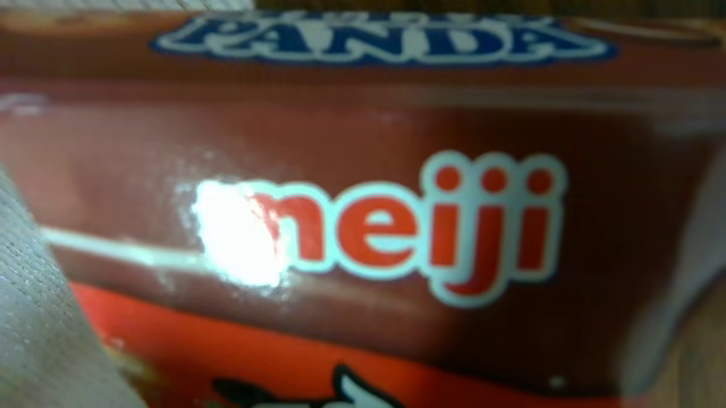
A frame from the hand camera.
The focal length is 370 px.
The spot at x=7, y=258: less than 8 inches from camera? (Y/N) Y
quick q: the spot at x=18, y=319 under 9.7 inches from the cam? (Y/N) Y
